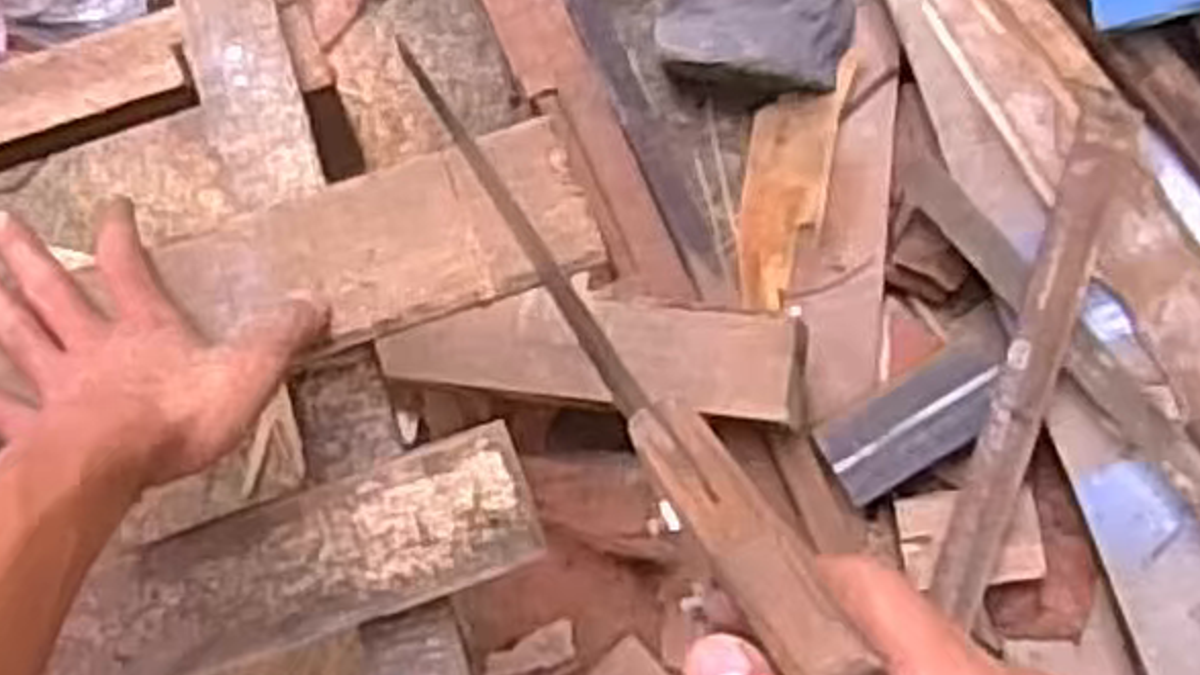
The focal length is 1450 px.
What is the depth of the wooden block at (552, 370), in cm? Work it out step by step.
Endpoints: (376, 343), (803, 381)
Actual span ≈ 25.2 cm
Apparent span = √((803 − 376)² + (381 − 343)²) = 429 px
Depth = focal length × actual span / apparent span = 1450 × 25.2 / 429 = 85.2 cm
